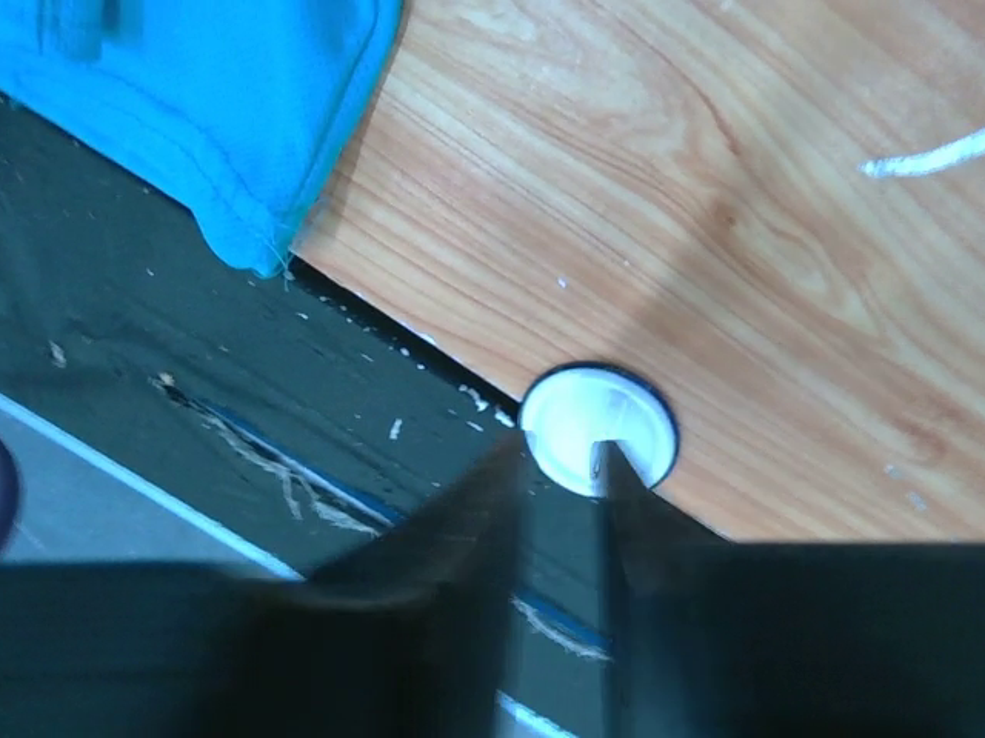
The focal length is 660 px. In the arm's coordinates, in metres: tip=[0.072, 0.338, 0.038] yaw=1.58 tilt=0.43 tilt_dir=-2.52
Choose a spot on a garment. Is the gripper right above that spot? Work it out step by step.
Garment: at (211, 91)
Spot straight below the gripper: (589, 389)
Error right in the image ≈ -0.085 m
Error up in the image ≈ 0.071 m
Image right, in the arm's axes = (cos(yaw), sin(yaw)) = (cos(1.58), sin(1.58)) = (-0.009, 1.000)
Image up, in the arm's axes = (-sin(yaw), cos(yaw)) = (-1.000, -0.009)
Move = error right * image right + error up * image up = -0.085 * (-0.009, 1.000) + 0.071 * (-1.000, -0.009) = (-0.070, -0.086) m
New position = tip + move = (0.072, 0.338) + (-0.070, -0.086) = (0.002, 0.252) m
Length of the move = sqrt((-0.070)^2 + (-0.086)^2) = 0.111 m
Lined up (within 0.02 m)? 0.111 >= 0.02, so no
